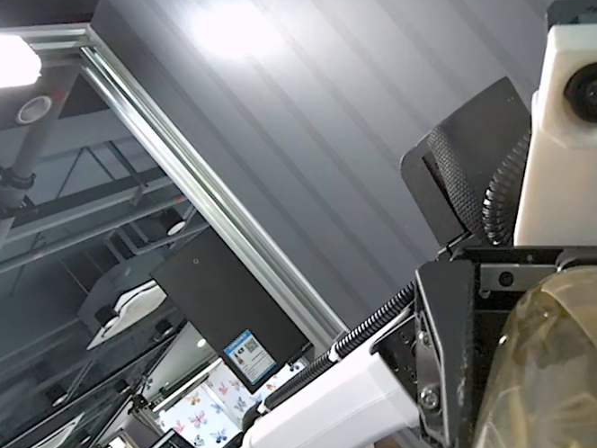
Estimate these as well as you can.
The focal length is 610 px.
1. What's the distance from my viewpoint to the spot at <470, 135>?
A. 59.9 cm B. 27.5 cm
B.
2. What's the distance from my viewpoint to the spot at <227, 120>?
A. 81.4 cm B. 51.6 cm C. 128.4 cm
A.
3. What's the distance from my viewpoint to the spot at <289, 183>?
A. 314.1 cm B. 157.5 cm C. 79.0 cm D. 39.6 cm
C.
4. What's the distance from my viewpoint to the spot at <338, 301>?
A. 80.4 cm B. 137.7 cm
A.
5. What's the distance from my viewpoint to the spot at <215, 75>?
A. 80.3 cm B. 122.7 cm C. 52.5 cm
A.
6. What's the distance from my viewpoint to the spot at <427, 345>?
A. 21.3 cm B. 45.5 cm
A.
